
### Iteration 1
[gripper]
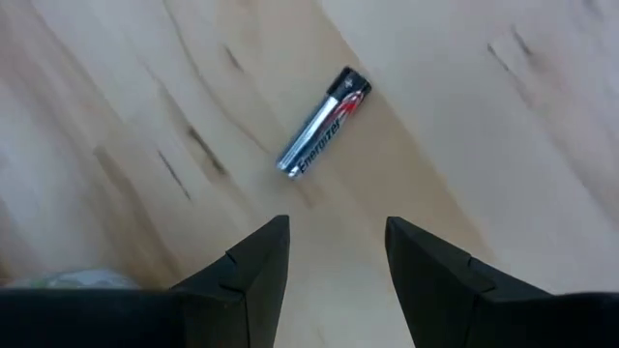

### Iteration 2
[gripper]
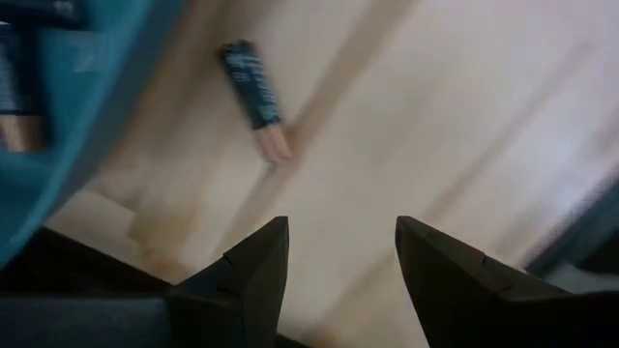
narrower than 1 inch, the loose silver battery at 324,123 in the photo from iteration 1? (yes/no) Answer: yes
